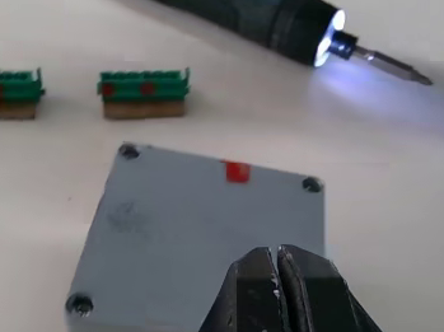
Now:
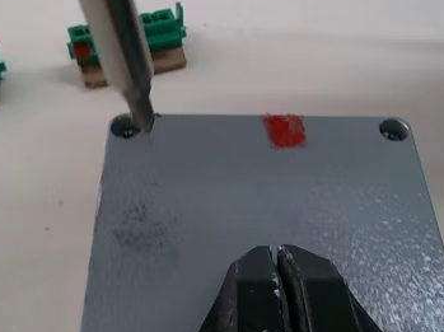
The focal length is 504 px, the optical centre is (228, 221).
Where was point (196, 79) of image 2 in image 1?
[190, 126]
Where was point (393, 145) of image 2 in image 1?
[309, 195]
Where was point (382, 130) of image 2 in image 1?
[305, 183]
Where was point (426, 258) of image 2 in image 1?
hidden
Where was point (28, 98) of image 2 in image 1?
[59, 119]
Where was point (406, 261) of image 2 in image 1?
hidden
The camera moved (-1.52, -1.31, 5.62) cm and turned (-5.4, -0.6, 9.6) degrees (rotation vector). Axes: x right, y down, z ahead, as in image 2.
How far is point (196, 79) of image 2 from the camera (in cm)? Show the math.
Match in image 1: (190, 126)
Lens distortion: small
With the camera's turn undone = (190, 126) rotated by (5.4, 0.6, -9.6) degrees = (175, 84)
Parallax in x = 175 - 196 = -21 px
Pixels from centre = 175 - 228 = -53 px
Depth = (focal length * move right - pixels from centre * move ahead) / parallax = (504 * (-1.52) - (-53) * 5.62) / (-21) = (-766.08 - (-297.86)) / (-21) = -468.22 / (-21) = 22.3 cm
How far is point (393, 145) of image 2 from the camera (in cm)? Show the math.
Match in image 1: (309, 195)
Lens distortion: small
With the camera's turn undone = (309, 195) rotated by (5.4, 0.6, -9.6) degrees = (306, 133)
Parallax in x = 306 - 393 = -87 px
Pixels from centre = 306 - 228 = 78 px
Depth = (focal length * move right - pixels from centre * move ahead) / parallax = (504 * (-1.52) - 78 * 5.62) / (-87) = (-766.08 - 438.36) / (-87) = -1204.44 / (-87) = 13.8 cm
